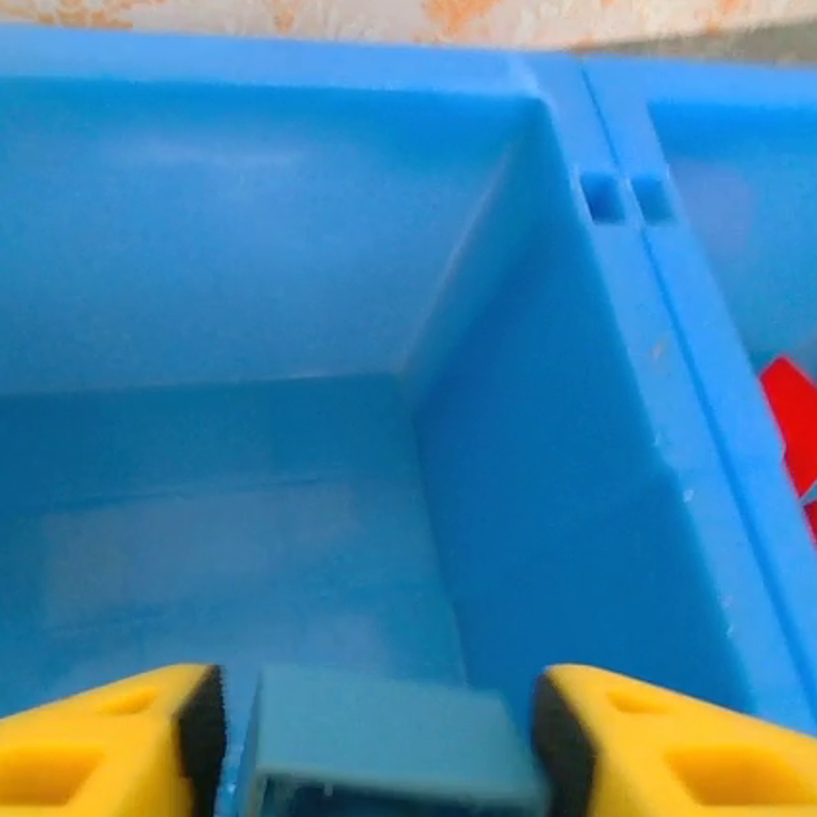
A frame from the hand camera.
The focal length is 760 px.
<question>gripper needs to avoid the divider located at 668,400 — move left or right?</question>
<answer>Left</answer>
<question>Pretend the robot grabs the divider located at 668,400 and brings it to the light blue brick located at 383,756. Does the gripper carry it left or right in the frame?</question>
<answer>Left</answer>
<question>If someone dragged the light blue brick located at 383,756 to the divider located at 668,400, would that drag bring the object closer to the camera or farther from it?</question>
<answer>Farther</answer>
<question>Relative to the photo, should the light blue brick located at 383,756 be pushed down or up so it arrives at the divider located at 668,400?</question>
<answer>Up</answer>
